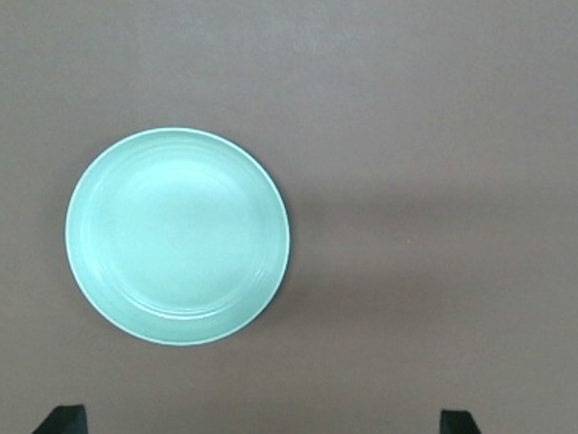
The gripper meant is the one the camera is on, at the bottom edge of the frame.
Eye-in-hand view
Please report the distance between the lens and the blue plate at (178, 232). Around 21.7 inches.
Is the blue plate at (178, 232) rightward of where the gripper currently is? No.
